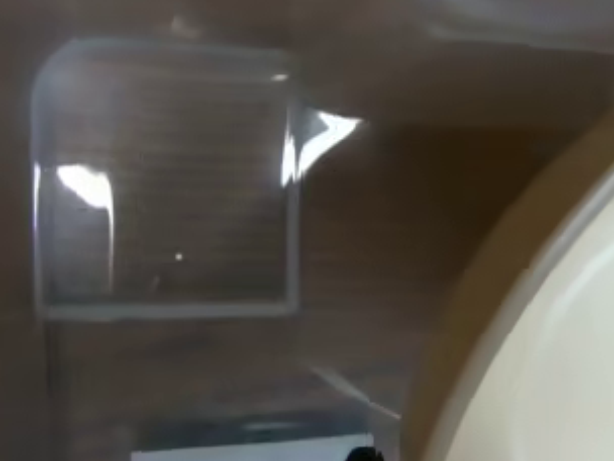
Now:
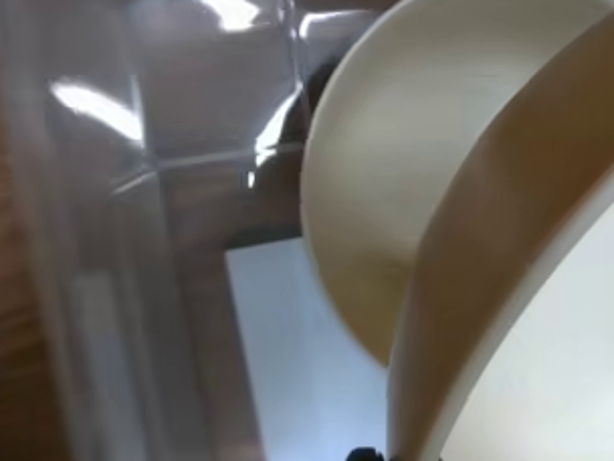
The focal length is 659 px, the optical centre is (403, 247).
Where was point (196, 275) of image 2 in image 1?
out of view
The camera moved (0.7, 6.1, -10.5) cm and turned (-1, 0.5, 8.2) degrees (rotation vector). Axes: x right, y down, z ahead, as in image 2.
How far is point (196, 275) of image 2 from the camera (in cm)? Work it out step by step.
In image 1: out of view, so can't triangulate
Depth ≈ 30.0 cm
